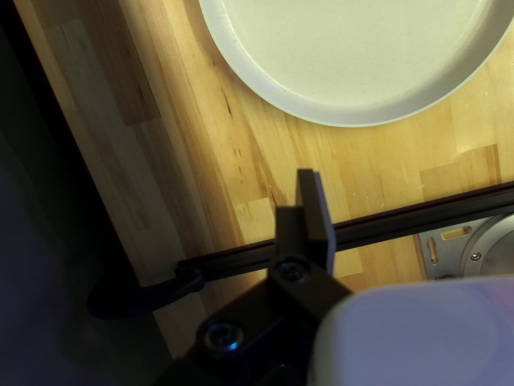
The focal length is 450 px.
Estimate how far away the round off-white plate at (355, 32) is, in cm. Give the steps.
True size ≈ 22.4 cm
Edge pixels: (213, 38), (501, 38)
Size in pixels = 501 - 213 = 288 px
Distance from the camera = focal length * true size / size in pixels = 450 * 22.4 / 288 = 35.0 cm
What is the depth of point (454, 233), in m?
0.426
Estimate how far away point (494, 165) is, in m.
0.402
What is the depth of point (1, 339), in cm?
38.6
